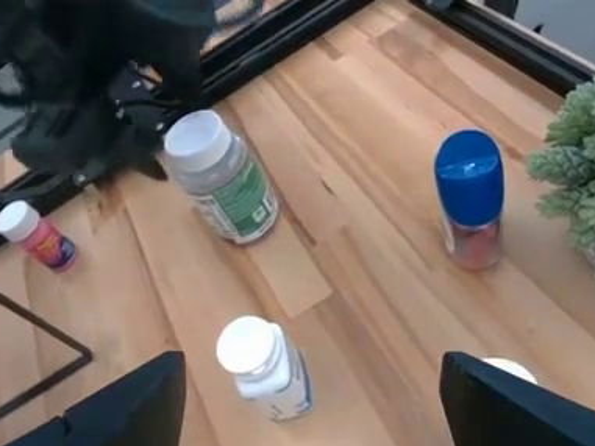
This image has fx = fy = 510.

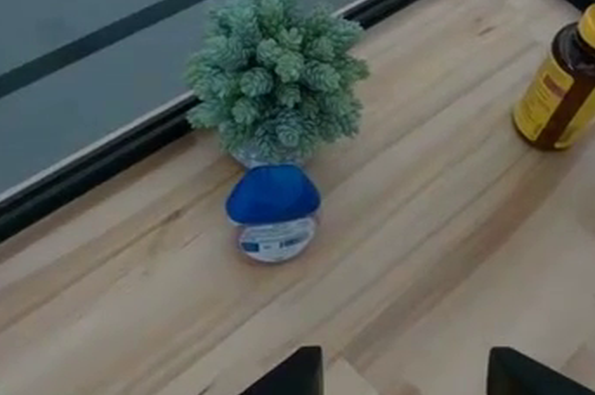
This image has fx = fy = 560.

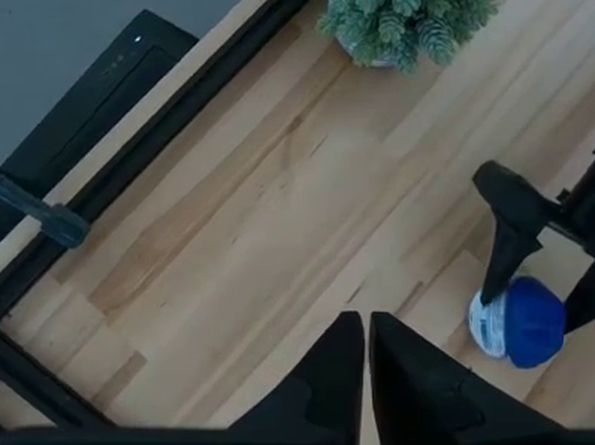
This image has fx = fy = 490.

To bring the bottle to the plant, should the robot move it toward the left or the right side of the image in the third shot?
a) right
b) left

b

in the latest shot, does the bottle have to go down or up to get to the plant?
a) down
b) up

b

